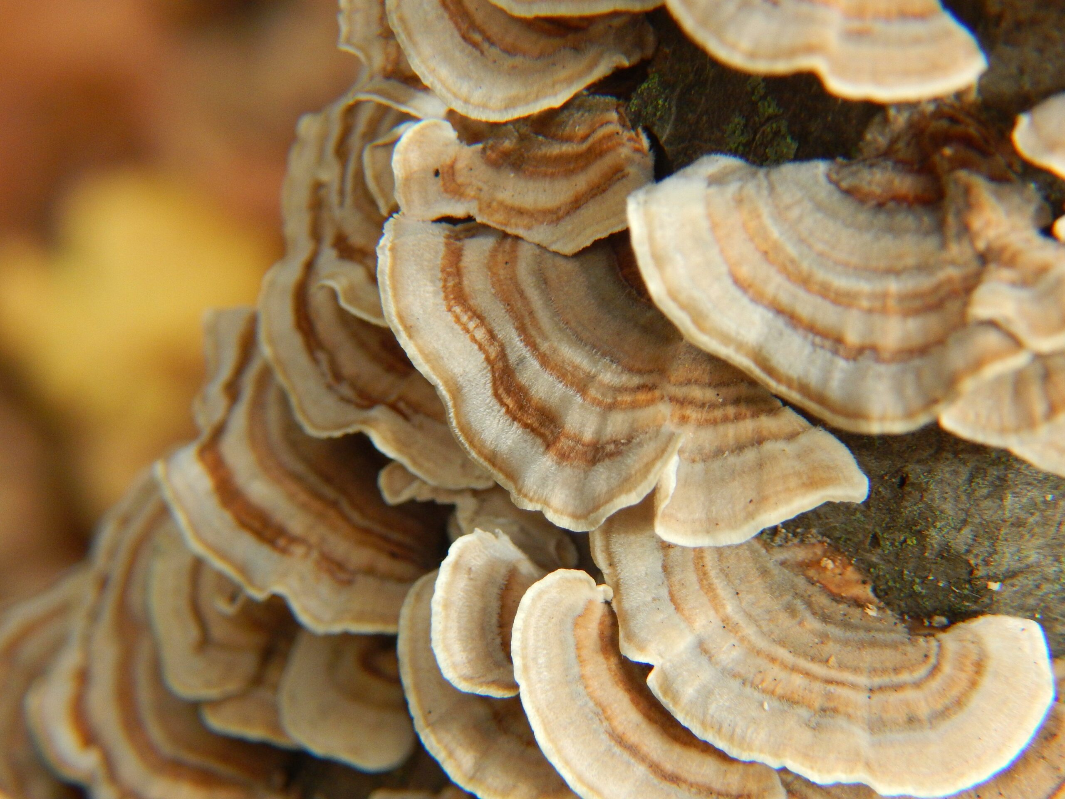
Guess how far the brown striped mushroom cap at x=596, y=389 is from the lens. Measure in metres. 0.081 metres
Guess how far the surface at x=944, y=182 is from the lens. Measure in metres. 0.071 metres
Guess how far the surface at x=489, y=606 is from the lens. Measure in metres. 0.089 metres
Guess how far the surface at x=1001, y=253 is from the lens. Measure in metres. 0.068 metres
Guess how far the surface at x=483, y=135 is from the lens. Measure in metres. 0.090 metres
